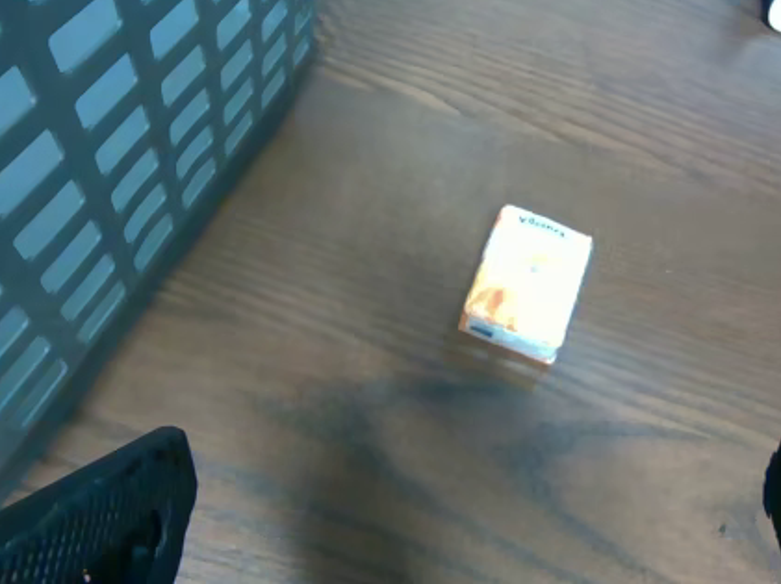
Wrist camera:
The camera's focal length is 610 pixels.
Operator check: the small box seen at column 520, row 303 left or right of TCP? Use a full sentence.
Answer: To line up with the small box seen at column 520, row 303, the gripper must shift right.
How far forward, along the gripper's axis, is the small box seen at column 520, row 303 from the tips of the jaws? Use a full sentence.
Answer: In the pointing direction, the distance still to close between the jaws and the small box seen at column 520, row 303 is 191 millimetres.
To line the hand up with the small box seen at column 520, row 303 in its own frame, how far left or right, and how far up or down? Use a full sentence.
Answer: The sideways and vertical offset from the gripper's axis to the small box seen at column 520, row 303 is 21 millimetres to the right and 85 millimetres down.
